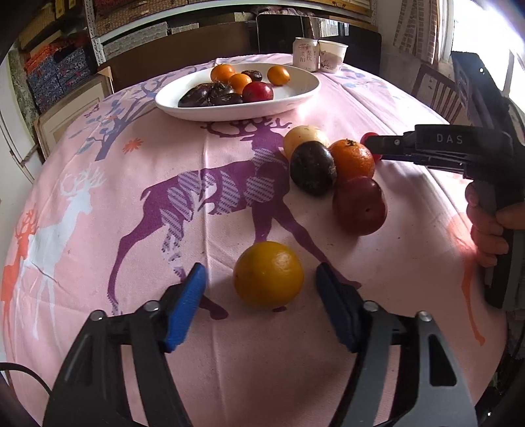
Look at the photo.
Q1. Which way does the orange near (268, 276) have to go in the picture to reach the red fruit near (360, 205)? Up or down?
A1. Up

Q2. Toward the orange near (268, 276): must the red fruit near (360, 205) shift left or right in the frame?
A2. Left

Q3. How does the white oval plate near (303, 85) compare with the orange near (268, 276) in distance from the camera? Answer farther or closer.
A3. Farther

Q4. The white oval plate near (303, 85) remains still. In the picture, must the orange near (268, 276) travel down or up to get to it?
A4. Up

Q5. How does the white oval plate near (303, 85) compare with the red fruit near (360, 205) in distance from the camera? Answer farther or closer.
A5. Farther

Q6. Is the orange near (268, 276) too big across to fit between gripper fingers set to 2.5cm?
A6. Yes

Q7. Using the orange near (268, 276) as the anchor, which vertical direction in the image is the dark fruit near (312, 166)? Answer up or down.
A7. Up

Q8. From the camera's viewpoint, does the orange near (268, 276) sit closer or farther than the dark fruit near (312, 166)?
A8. Closer

